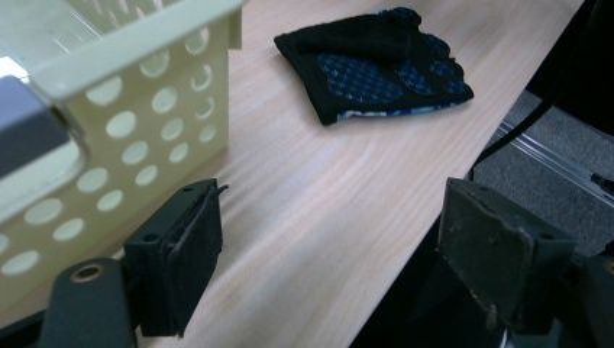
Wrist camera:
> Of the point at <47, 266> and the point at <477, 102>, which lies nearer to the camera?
point at <47, 266>
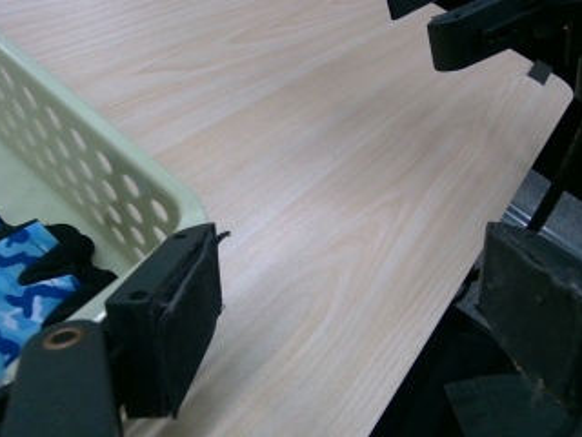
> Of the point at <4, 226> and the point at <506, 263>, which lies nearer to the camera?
point at <506, 263>
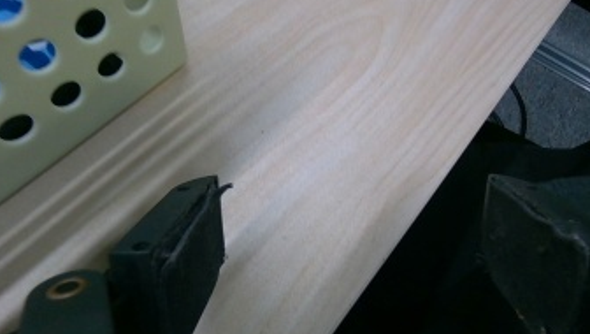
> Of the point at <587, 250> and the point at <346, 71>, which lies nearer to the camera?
point at <587, 250>
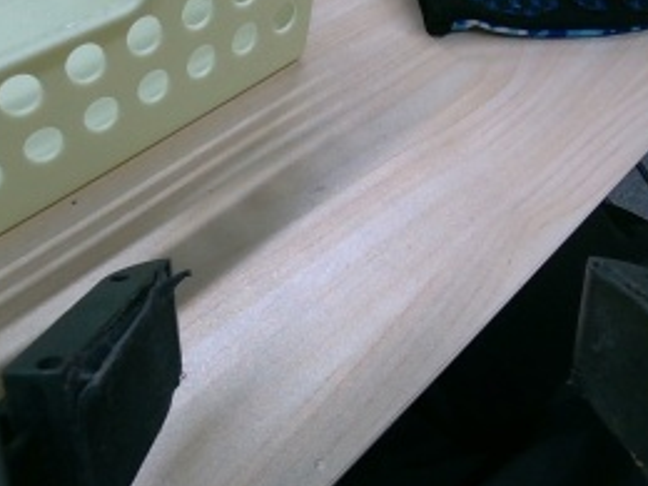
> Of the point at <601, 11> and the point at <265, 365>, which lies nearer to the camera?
point at <265, 365>
